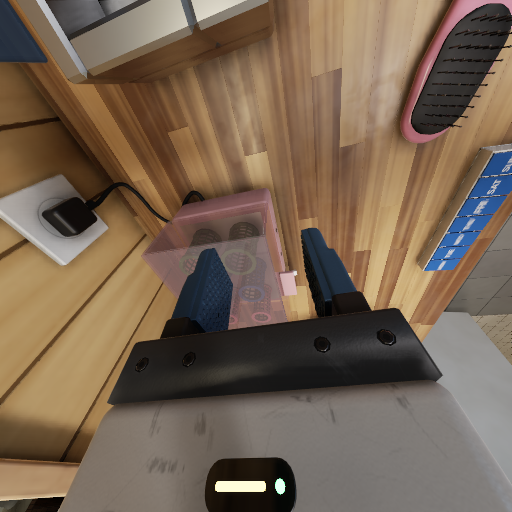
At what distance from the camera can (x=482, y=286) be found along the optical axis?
1.625 meters

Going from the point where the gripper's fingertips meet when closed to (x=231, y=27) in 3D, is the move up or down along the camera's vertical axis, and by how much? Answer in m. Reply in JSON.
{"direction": "up", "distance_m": 0.157}

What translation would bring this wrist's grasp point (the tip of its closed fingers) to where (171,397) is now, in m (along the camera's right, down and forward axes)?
(-0.030, 0.039, -0.075)

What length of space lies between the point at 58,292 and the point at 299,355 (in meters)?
0.303

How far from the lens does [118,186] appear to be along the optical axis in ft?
0.967

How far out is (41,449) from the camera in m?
0.199

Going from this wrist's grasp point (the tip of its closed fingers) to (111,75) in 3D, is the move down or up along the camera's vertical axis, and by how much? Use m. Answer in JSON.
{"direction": "up", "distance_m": 0.142}

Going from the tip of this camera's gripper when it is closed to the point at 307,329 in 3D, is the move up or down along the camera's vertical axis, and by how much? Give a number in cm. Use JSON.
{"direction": "down", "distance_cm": 2.1}

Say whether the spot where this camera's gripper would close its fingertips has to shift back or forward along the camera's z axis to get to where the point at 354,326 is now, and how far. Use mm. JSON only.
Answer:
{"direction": "back", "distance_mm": 73}

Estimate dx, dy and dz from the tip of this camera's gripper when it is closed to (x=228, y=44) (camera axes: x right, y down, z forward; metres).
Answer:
(-0.029, -0.187, 0.035)

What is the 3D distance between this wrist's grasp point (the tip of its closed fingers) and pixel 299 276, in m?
0.304

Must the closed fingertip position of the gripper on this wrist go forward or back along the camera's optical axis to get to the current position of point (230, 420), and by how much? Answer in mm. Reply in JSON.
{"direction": "back", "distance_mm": 83}

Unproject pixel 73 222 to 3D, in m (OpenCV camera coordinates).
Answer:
(-0.215, -0.039, 0.226)

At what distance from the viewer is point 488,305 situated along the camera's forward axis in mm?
1779

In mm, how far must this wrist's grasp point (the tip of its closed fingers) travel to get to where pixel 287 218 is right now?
211

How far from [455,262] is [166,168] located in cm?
50.0

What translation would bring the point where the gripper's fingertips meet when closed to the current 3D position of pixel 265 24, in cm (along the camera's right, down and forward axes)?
(0.2, -17.9, 1.4)

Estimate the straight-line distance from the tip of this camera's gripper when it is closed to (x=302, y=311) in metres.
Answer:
0.419

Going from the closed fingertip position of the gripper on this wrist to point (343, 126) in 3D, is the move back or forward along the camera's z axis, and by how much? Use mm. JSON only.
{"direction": "forward", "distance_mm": 103}

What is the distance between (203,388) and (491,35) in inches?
13.17
